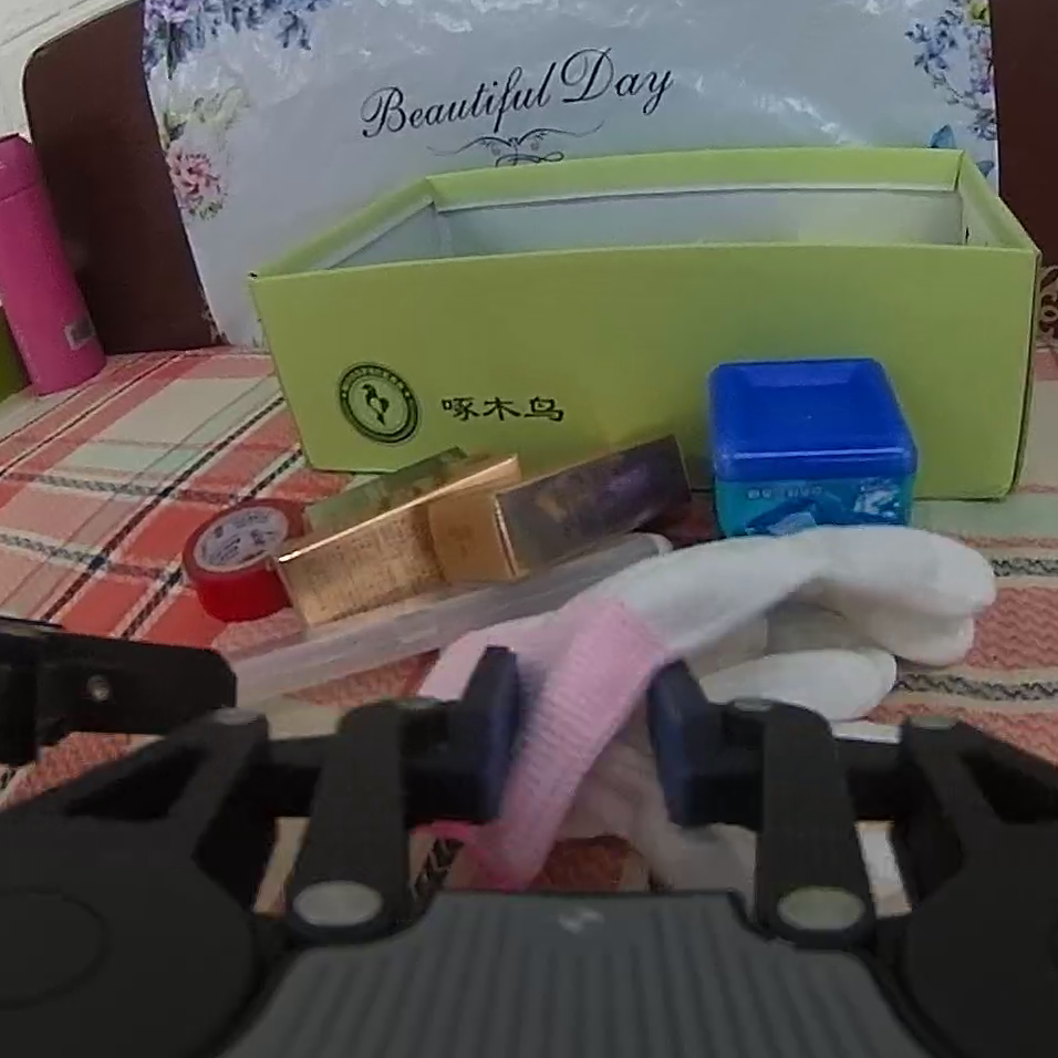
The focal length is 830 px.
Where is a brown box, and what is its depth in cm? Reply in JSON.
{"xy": [510, 532], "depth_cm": 21.0}
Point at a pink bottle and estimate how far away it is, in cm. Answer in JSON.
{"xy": [0, 177], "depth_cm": 43.7}
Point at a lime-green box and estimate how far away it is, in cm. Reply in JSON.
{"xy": [548, 312], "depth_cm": 26.0}
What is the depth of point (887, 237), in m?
0.35
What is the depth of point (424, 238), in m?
0.41
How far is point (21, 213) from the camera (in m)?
0.46
